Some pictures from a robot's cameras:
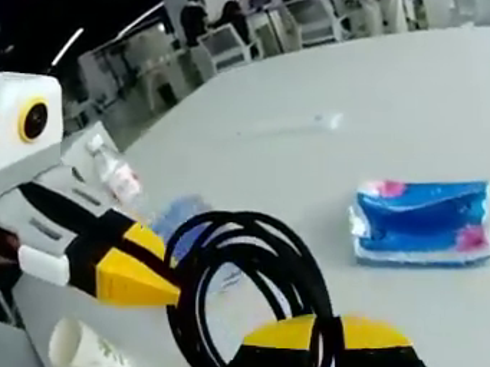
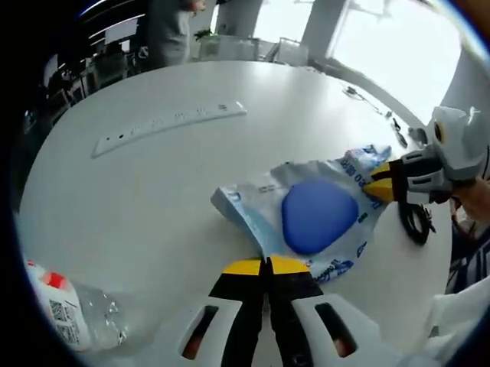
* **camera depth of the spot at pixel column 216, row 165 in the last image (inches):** 7.5
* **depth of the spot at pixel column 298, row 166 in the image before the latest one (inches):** 17.5
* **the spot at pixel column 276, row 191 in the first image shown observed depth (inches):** 16.5
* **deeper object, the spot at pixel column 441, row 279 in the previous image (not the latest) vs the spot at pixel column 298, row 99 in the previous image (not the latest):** spot at pixel column 298, row 99 in the previous image (not the latest)
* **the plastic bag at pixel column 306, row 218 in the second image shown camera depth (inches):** 6.0
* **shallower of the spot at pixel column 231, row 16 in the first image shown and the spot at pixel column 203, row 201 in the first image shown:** spot at pixel column 203, row 201 in the first image shown
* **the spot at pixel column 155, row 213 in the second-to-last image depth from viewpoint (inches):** 20.9
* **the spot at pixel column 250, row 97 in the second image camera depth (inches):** 13.0
